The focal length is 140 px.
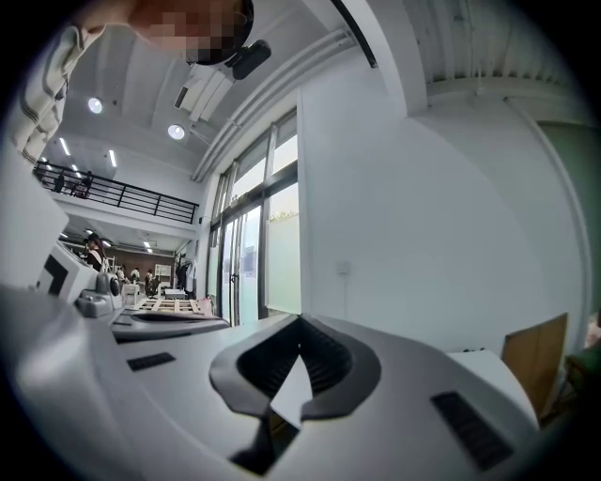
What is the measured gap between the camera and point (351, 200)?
1.007 meters

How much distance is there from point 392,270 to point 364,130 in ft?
3.892

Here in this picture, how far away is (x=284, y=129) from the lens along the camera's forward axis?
249.2cm

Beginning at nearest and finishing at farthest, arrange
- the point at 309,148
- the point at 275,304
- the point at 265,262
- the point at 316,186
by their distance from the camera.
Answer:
the point at 316,186
the point at 309,148
the point at 275,304
the point at 265,262

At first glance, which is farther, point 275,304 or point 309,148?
point 275,304

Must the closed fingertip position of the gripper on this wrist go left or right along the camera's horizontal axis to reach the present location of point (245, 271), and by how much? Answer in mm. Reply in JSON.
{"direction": "left", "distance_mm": 929}

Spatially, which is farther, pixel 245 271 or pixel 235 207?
pixel 235 207

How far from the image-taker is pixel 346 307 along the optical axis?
2.951 ft

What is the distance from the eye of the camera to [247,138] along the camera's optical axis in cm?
295.8

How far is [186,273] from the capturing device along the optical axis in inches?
115.55

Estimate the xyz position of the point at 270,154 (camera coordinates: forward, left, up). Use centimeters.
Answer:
(237.4, 57.3, 163.0)

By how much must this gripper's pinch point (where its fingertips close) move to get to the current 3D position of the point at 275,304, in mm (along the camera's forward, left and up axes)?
(1660, 336, -777)

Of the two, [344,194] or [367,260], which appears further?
[344,194]

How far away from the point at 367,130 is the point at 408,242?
40.15 inches

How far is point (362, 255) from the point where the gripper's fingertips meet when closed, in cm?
89.5

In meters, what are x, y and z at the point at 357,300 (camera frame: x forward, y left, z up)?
(0.865, -0.367, -0.385)

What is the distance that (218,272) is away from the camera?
2.851 meters

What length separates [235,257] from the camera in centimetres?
246.2

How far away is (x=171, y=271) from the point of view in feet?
18.796

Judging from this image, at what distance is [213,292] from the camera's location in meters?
3.059

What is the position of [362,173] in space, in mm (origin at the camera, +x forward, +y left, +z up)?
(984, -464, 529)

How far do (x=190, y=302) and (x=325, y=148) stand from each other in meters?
1.984

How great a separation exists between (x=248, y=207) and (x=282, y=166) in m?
0.955

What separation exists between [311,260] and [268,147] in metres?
2.490

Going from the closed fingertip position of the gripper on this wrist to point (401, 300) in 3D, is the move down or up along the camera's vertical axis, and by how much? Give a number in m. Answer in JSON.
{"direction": "down", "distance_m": 0.289}

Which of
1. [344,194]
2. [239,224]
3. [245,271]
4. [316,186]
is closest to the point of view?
[344,194]

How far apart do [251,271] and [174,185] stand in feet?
14.824
